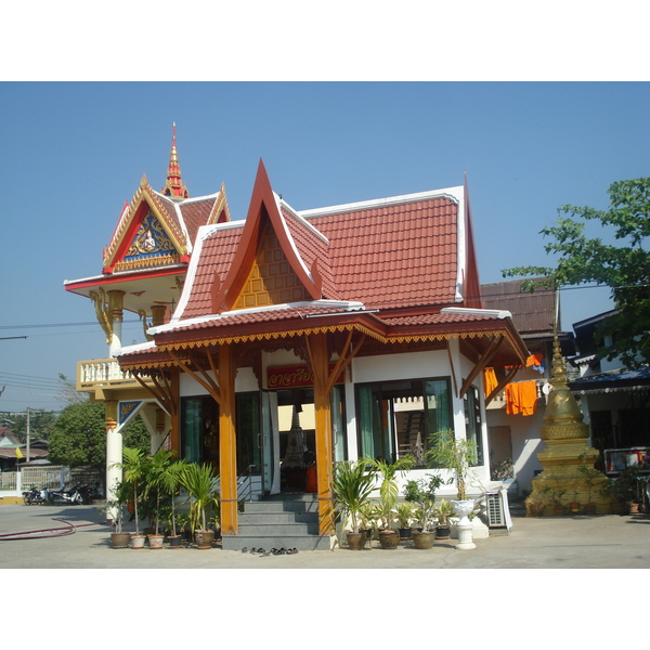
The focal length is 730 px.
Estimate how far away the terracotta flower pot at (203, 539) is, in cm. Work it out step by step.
Edge pixels: (194, 539), (214, 539)
True span ~ 30.2 cm
Span in pixels = 214 - 194 = 20 px
Distance from the camera = focal length * true span / span in pixels = 730 * 30.2 / 20 = 1102.3 cm
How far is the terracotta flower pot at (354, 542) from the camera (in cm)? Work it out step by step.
Edge pixels: (346, 541), (365, 541)
True span ~ 28.2 cm
Span in pixels = 365 - 346 = 19 px
Distance from the camera = focal length * true span / span in pixels = 730 * 28.2 / 19 = 1083.5 cm
